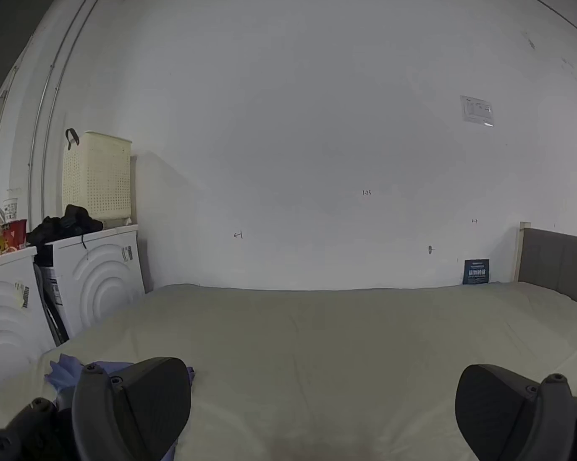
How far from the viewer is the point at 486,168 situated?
3.130 ft

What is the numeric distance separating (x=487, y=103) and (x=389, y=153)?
0.736m

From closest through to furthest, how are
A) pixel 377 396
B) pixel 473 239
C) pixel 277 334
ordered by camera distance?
pixel 377 396
pixel 277 334
pixel 473 239

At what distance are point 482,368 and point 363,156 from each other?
113.4 centimetres

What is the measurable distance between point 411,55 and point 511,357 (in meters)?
1.455

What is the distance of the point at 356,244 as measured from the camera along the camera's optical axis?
3.646ft

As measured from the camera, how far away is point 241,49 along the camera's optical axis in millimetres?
1123

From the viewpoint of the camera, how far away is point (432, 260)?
105.0 cm

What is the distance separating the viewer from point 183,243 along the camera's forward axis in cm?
127.2

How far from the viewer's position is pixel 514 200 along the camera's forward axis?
0.927 meters

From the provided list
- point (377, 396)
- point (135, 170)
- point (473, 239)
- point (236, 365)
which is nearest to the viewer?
point (377, 396)

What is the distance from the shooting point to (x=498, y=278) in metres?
0.976

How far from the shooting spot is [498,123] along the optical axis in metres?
0.910

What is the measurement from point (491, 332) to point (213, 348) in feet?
2.776

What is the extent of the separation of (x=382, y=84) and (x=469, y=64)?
2.019ft

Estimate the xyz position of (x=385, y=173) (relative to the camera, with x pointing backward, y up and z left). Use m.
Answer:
(-1.062, 0.286, -0.458)

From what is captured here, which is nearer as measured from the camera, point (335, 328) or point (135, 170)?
point (335, 328)

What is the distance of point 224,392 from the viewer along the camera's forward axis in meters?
0.424

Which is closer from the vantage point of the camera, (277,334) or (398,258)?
(277,334)

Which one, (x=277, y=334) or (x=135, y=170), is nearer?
(x=277, y=334)

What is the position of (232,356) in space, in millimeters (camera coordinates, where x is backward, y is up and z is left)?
(-565, -328, 159)

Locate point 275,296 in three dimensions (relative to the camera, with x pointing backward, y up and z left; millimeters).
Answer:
(-1035, -293, 61)

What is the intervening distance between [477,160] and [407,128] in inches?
16.81
